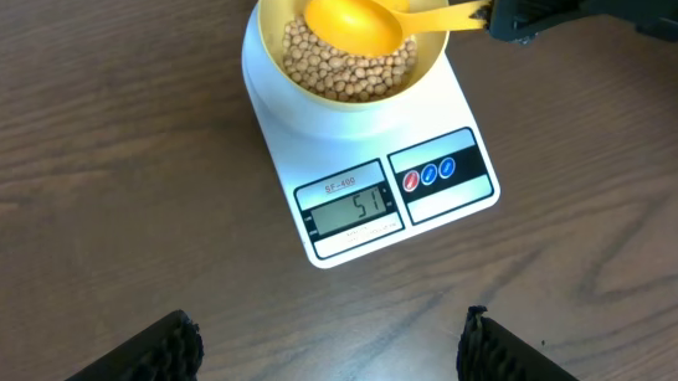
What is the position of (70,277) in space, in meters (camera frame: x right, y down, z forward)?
(-0.200, 0.065, 0.293)

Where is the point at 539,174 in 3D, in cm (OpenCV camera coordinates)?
(15.8, -1.3, 32.0)

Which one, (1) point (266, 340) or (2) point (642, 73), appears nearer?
(1) point (266, 340)

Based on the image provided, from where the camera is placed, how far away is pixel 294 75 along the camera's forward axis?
270mm

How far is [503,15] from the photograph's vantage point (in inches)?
8.01

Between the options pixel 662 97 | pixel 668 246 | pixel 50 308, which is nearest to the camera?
pixel 50 308

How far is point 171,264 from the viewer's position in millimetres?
298

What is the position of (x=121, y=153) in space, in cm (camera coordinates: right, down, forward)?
(-17.0, -2.9, 31.2)

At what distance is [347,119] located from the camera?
26.6cm

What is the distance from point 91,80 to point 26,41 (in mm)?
66

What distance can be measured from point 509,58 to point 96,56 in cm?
34.0

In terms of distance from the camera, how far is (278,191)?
0.311m

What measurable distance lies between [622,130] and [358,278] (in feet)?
0.809

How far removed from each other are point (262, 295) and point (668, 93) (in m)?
0.368

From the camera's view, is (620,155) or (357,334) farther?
(620,155)

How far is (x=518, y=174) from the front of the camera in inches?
12.57

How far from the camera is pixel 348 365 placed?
289 mm

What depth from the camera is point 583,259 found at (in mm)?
309

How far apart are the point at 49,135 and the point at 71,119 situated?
21 mm

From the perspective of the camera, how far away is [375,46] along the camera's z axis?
10.44 inches

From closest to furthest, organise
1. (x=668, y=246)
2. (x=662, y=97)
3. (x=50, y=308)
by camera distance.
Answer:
(x=50, y=308), (x=668, y=246), (x=662, y=97)

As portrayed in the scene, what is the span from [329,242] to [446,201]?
0.091 metres

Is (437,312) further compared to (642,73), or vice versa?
(642,73)
